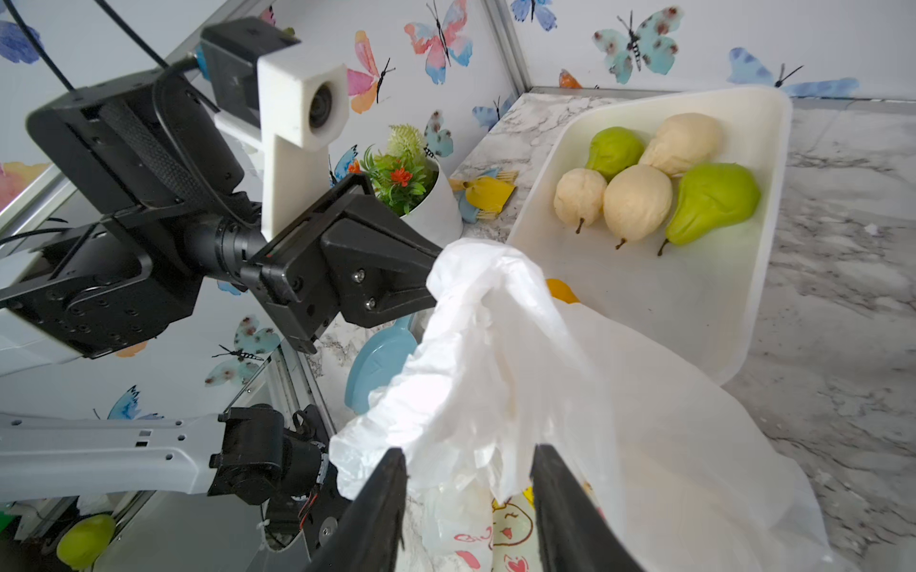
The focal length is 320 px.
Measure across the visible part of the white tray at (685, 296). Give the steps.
Physical span ≈ 28.6 cm
Opposite edges: (560, 137), (770, 248)
Span in the image = √((770 - 560)² + (248 - 137)²) = 238 px
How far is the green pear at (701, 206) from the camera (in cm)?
32.5
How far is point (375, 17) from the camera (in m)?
0.56
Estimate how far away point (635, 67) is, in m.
0.55
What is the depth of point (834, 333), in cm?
27.6
